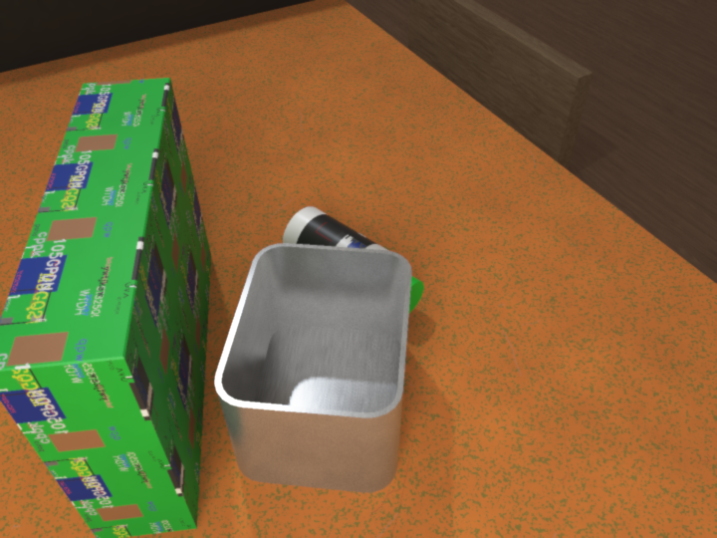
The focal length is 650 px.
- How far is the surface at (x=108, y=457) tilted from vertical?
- 0 deg
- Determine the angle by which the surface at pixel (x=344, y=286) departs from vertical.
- 0 deg
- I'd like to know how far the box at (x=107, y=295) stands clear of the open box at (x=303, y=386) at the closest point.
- 2 centimeters
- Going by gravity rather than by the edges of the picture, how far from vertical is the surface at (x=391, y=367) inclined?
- 90 deg
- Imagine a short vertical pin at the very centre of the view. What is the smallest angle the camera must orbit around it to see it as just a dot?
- 45 deg
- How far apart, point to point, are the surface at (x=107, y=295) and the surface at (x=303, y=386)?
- 19 centimeters
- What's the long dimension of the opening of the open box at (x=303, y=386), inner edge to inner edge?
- 13 centimeters
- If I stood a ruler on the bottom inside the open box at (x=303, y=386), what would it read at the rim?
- 8 centimeters
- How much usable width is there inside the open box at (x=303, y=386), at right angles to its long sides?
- 10 centimeters
